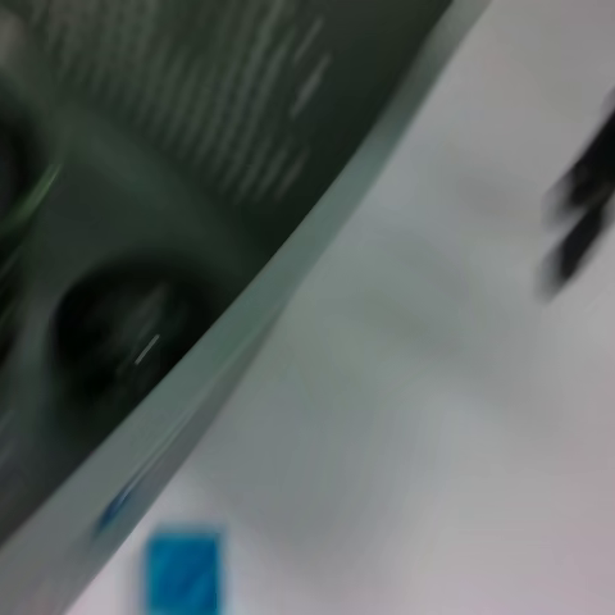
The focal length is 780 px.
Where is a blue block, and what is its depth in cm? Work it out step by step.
Pixel: (183, 572)
Endpoints: (142, 570), (222, 570)
Size in the image = 222 − 142 = 80 px
Real size ≈ 3.3 cm
Depth = focal length × real size ÷ size in the image = 780 × 3.3 ÷ 80 = 32.2 cm
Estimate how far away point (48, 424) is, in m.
0.346
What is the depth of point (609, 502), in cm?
39.2
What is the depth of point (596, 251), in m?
0.483
